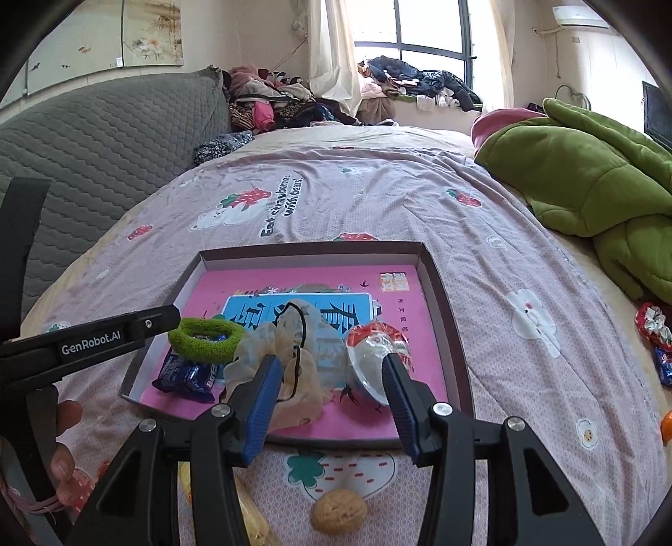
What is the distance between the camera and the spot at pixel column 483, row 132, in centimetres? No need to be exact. The depth is 55 centimetres.
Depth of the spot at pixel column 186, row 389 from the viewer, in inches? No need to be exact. 7 inches from the camera.
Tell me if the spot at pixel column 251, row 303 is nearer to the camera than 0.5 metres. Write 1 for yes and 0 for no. 1
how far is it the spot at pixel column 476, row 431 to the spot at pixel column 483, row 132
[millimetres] Estimated: 813 millimetres.
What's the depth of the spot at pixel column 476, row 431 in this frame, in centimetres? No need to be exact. It's roughly 7 centimetres from the lens.
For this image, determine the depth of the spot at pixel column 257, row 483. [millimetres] Looks like 143 millimetres.
